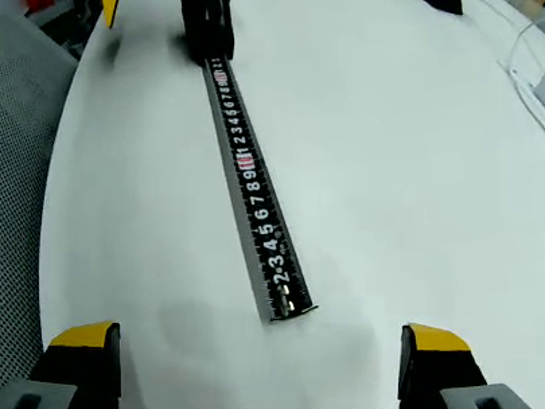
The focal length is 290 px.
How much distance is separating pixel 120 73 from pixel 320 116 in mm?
220

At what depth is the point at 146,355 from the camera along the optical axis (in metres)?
0.14

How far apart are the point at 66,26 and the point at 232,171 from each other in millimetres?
1564

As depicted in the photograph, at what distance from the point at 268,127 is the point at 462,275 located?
0.590ft

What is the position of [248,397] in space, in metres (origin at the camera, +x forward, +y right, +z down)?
(0.131, -0.012, 0.107)

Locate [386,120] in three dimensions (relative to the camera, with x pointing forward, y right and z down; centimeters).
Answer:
(21.7, 9.6, -6.9)

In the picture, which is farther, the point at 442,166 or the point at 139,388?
the point at 442,166

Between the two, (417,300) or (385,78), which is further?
(385,78)

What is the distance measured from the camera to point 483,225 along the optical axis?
0.18m

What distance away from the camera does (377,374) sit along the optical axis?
0.14 m

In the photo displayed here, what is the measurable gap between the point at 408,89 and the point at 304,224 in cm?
17.5

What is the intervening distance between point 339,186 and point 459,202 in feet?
0.32

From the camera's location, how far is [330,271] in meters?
0.16

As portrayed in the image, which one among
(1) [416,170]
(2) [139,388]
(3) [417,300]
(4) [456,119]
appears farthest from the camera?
(4) [456,119]

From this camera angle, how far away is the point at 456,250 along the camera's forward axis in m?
0.17

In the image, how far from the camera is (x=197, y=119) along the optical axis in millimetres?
218

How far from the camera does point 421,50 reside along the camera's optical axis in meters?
0.27

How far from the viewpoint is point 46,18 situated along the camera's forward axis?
0.71 meters

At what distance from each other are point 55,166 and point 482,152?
38.7 centimetres

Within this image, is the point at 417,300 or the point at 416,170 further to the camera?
the point at 416,170

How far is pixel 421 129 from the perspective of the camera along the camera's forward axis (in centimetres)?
21.4

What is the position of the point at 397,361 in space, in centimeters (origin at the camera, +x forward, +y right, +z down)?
(13.9, 7.4, 9.4)

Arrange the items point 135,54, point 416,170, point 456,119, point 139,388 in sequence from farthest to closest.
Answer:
1. point 135,54
2. point 456,119
3. point 416,170
4. point 139,388
